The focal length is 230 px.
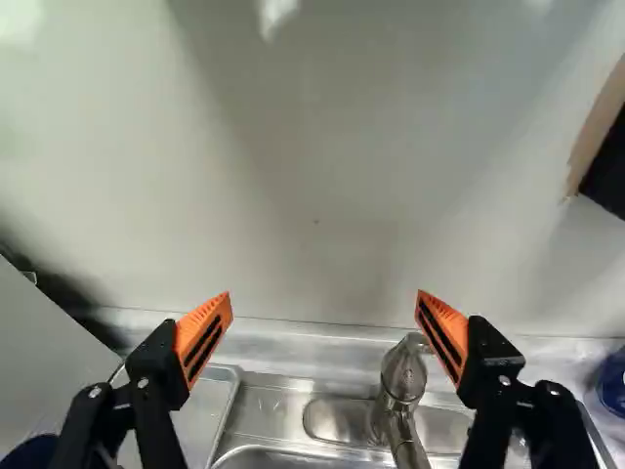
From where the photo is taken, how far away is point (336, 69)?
179mm

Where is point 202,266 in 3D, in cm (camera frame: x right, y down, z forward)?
(-17.3, 3.2, 33.9)

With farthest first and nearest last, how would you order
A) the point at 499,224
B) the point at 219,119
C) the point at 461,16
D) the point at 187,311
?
the point at 187,311
the point at 499,224
the point at 219,119
the point at 461,16

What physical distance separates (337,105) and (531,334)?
1.416 feet

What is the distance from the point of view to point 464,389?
0.117 meters

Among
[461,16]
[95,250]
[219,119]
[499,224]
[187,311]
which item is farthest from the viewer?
[187,311]

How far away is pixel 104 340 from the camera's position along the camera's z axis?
1.498 ft

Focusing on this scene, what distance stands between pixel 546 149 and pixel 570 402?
200mm

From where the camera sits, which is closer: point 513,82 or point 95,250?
point 513,82

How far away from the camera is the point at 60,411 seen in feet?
1.053

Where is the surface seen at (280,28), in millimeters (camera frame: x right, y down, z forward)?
(-30, -156, 167)

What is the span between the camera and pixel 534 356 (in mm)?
343

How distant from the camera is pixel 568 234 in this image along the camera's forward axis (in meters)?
0.242

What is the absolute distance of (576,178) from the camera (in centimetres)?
20.7

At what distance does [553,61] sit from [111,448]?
34.3 cm

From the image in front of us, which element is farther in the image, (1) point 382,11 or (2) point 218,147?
(2) point 218,147

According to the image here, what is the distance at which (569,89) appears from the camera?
0.552 feet

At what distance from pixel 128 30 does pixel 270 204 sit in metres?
0.177

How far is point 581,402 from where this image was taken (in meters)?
0.357

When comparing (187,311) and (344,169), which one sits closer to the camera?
(344,169)

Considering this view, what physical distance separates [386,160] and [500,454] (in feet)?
0.670

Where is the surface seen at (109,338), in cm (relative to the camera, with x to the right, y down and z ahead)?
(-41.5, 18.5, 45.2)

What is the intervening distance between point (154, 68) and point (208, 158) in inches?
3.11
